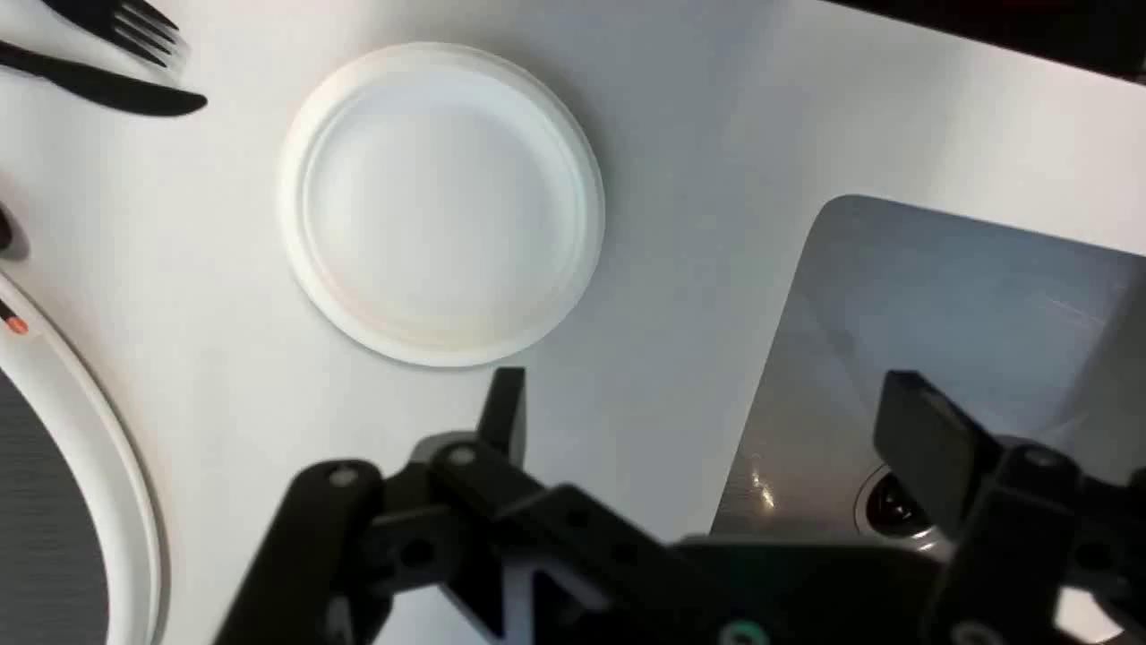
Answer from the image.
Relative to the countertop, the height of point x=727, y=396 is 0.000 metres.
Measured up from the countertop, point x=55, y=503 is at 0.031 metres.
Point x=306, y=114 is 0.015 metres above the countertop.
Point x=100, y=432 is 0.018 metres above the countertop.
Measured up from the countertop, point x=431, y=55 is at 0.015 metres.
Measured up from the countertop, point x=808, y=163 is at 0.000 metres.
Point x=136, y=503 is 0.018 metres above the countertop.
